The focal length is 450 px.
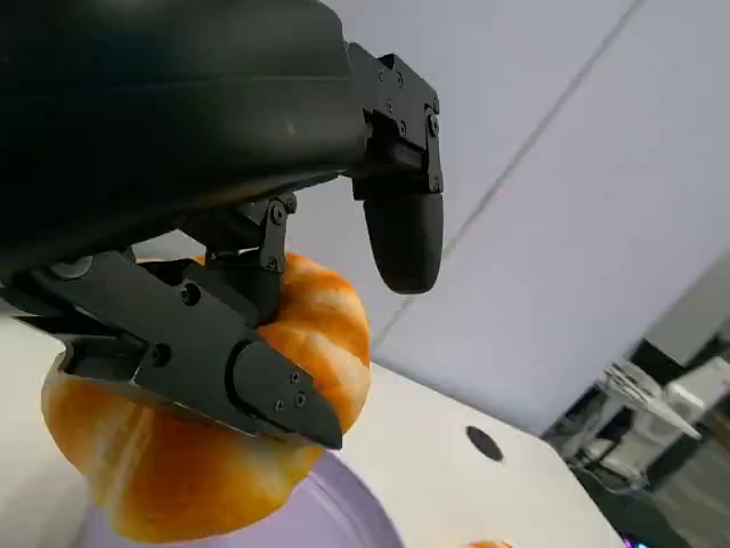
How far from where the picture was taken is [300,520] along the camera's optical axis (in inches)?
11.38

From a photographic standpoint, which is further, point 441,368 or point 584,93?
point 441,368

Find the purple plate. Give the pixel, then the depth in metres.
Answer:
[331,520], 0.303 metres

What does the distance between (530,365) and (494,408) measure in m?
0.09

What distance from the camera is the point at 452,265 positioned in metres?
0.58

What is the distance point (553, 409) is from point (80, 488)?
2.314ft

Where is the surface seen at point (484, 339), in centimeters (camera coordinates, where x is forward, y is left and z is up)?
(64.9, -16.3, -9.2)

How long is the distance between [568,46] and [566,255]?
0.26m

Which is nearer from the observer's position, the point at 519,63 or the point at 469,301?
the point at 519,63

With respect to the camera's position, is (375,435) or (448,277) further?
(448,277)

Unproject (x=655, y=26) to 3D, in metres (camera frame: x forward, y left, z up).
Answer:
(0.492, -0.315, 0.277)

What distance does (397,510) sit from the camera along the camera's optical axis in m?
0.37

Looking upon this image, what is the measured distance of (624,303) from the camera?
26.79 inches

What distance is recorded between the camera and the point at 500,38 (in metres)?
0.46

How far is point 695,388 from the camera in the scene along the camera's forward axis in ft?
8.90

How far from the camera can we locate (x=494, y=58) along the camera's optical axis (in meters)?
0.47

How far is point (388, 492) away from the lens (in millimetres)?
380

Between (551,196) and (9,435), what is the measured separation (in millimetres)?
565

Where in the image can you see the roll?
(207, 429)
